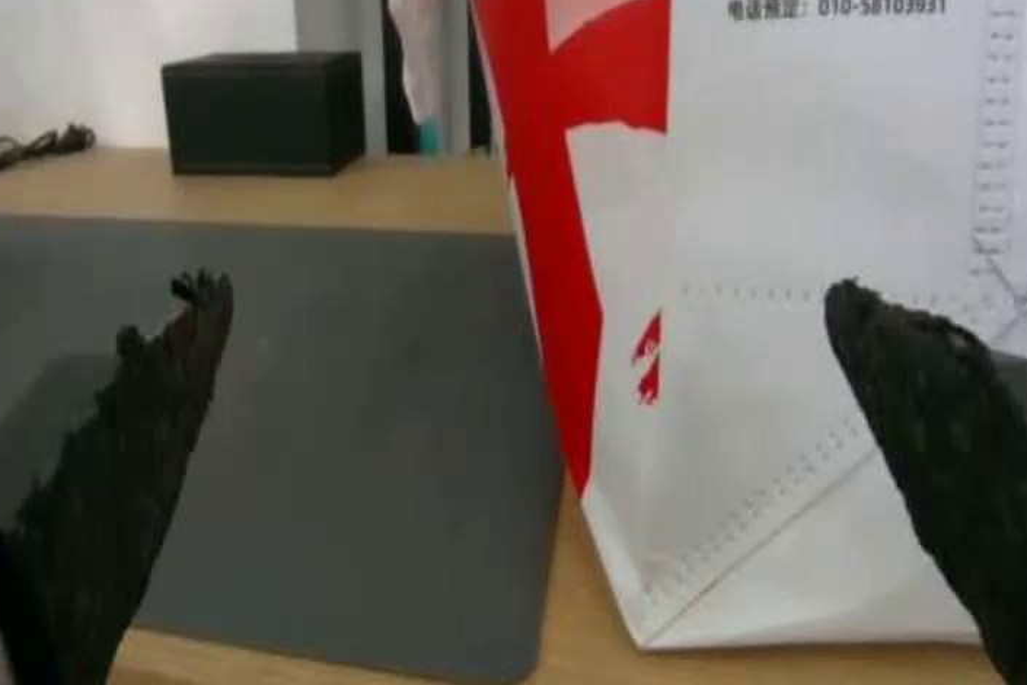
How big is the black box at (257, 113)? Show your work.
Physical size ≈ 22.4 cm
Edges: (166, 113), (363, 113)
Size in pixels = 363 − 166 = 197 px
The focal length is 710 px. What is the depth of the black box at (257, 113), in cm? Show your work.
Depth = focal length × physical size / size in pixels = 710 × 22.4 / 197 = 80.7 cm
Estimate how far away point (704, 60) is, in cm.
21.9
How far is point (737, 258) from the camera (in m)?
0.23
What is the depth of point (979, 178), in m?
0.21
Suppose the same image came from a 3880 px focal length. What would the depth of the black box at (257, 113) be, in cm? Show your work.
Depth = focal length × physical size / size in pixels = 3880 × 22.4 / 197 = 441.2 cm
